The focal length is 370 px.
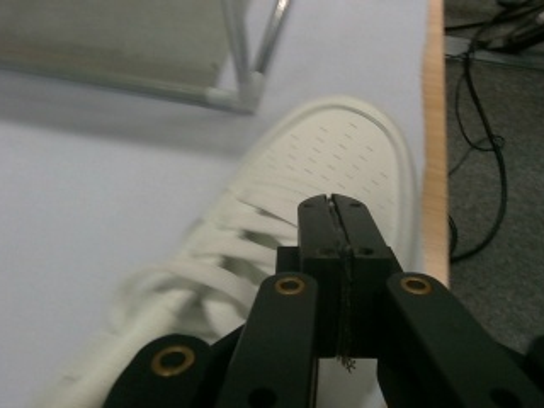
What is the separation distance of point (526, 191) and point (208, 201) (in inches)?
38.81

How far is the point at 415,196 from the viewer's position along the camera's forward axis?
0.16 m

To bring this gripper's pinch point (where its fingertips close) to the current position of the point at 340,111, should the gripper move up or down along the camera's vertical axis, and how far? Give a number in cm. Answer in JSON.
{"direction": "up", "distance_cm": 5.4}

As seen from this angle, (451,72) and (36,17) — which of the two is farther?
(451,72)

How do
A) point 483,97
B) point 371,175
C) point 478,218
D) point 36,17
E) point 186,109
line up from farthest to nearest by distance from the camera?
point 483,97 > point 478,218 > point 36,17 > point 186,109 > point 371,175

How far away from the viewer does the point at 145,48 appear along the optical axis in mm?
282

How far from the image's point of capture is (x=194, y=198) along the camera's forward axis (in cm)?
22.9

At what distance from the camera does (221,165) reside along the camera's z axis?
0.781 feet

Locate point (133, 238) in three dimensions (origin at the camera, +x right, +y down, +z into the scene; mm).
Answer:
(-80, 20, 220)

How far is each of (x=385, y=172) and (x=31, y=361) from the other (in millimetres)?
199

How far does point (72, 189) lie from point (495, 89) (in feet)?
3.94

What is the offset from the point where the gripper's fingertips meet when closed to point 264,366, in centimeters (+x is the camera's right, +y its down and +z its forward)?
(-1.7, 1.5, -5.8)

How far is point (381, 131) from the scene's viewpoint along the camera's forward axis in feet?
0.56

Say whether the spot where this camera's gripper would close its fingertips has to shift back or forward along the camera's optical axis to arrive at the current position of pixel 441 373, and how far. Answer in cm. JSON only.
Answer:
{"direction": "back", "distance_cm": 6.1}

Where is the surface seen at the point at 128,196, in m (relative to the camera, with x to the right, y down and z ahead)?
(-0.087, -0.005, 0.232)

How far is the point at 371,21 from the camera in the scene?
290mm

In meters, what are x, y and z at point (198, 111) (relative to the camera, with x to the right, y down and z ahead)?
(-0.050, -0.064, 0.258)

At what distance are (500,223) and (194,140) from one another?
2.937 feet

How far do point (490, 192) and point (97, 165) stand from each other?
96.1cm

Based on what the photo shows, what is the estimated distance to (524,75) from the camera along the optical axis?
1086 millimetres

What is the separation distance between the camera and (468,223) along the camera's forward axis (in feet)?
2.91

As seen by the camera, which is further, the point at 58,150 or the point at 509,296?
the point at 509,296

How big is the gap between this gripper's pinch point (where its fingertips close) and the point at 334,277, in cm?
3.3

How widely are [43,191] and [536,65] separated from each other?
1.36 metres

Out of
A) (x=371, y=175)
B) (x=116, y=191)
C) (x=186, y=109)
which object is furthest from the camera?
(x=186, y=109)

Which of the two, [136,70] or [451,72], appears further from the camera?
[451,72]

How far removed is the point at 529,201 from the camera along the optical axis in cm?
90.5
